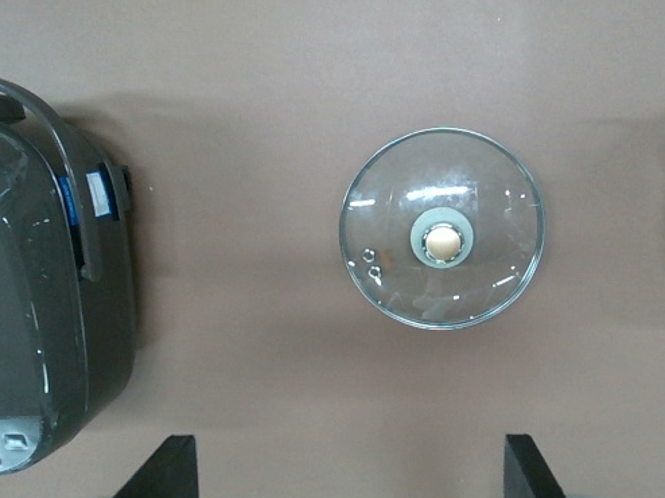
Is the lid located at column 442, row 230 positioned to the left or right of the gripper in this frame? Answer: right
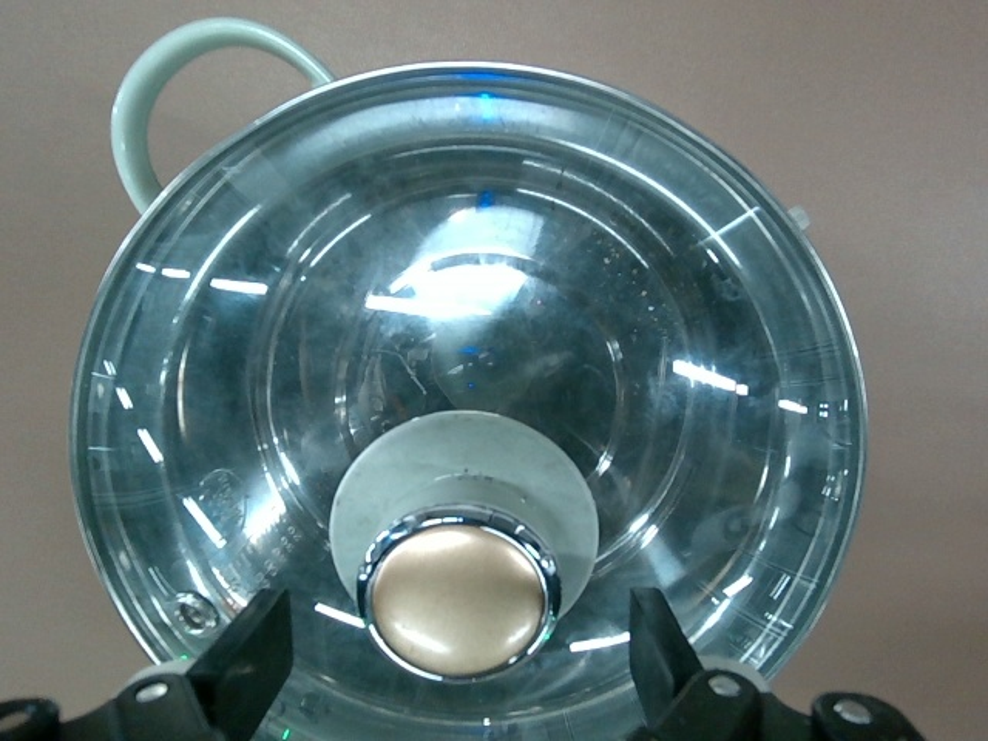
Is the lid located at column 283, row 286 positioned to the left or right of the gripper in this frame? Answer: left
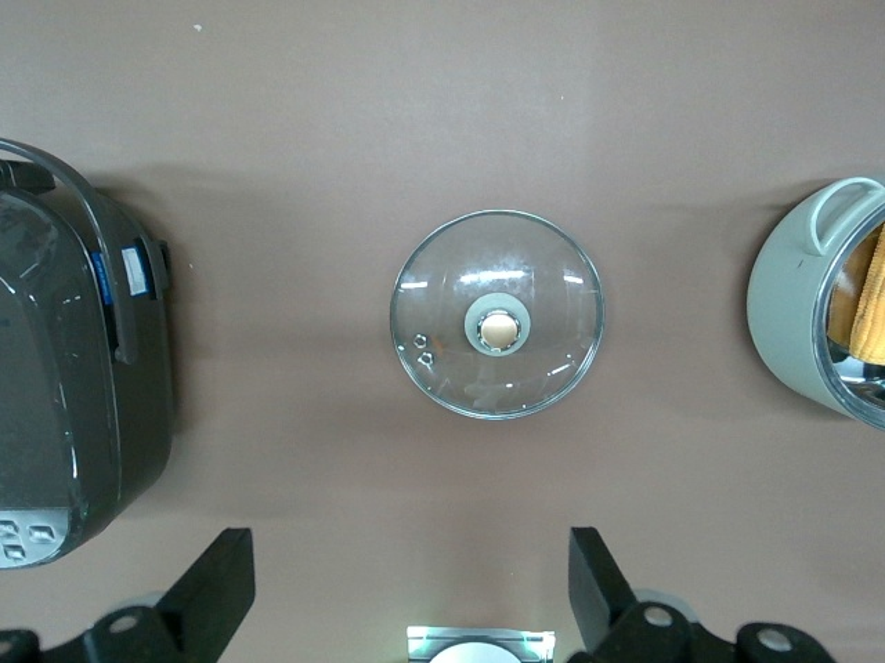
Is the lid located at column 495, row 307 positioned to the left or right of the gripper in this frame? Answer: right
